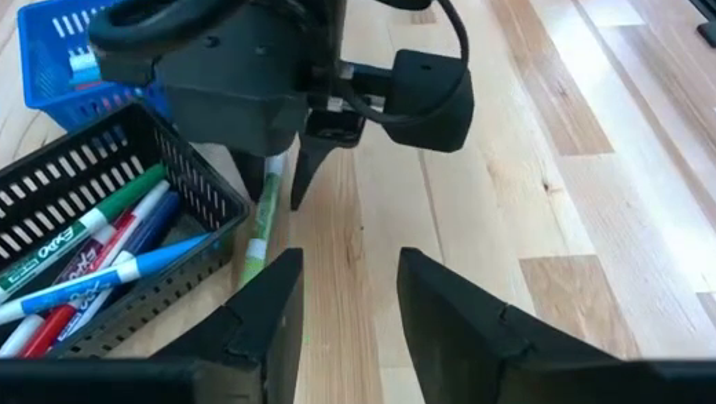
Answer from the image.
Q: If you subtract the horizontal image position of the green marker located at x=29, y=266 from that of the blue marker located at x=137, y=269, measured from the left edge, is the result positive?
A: yes
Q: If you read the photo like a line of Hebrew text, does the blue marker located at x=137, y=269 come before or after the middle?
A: after
